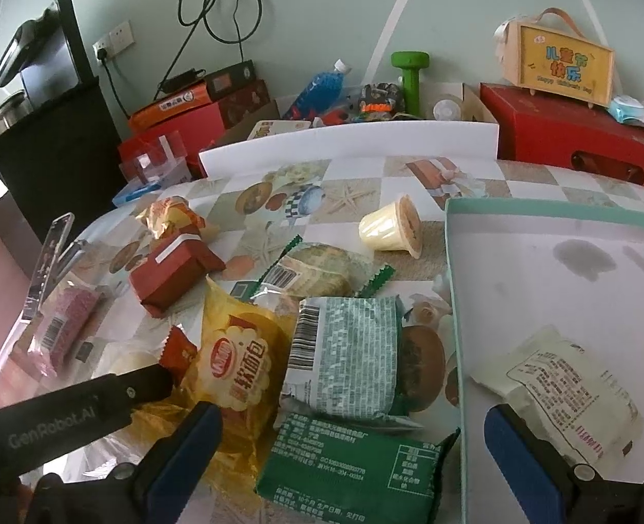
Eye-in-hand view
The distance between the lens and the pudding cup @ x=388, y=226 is 8.0 in.
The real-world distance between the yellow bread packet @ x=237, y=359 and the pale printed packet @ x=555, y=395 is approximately 5.6 in.
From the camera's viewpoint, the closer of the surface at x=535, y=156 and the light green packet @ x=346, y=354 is the light green packet @ x=346, y=354.
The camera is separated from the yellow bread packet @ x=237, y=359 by 5.1 in.
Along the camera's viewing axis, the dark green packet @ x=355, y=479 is 3.8 in out.
